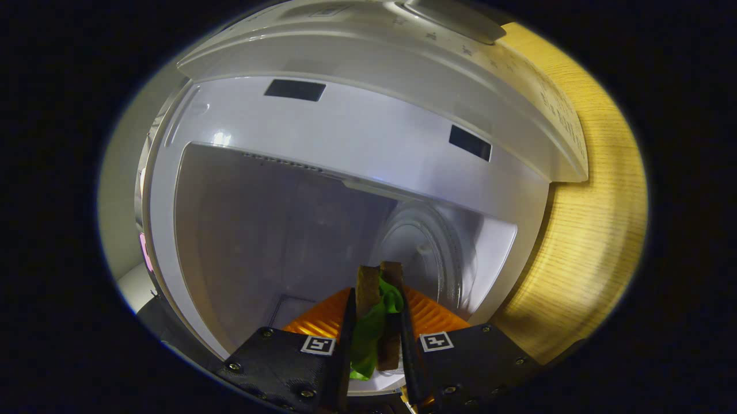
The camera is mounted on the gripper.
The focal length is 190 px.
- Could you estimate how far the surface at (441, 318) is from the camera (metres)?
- Somewhere near 0.083 metres.
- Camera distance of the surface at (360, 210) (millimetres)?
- 354 millimetres.
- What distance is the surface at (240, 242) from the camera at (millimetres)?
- It's 344 millimetres away.
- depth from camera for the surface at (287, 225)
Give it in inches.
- It's roughly 13.8 inches from the lens.
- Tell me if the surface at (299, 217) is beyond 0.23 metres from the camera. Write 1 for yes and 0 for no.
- 1
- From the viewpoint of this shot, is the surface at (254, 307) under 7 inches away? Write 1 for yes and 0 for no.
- 0
